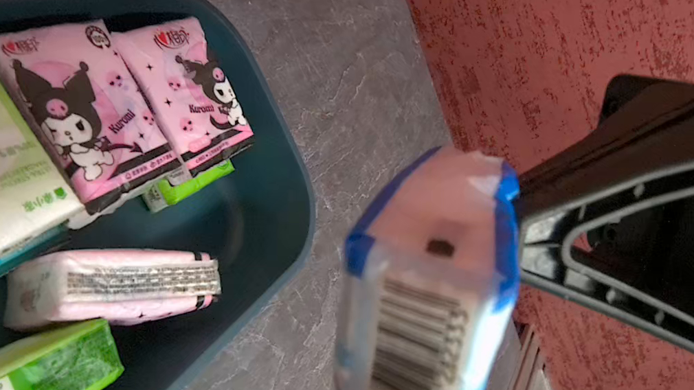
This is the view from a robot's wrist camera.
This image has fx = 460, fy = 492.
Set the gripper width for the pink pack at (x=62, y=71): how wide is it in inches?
1.9
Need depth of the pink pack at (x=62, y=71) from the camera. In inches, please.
7.6
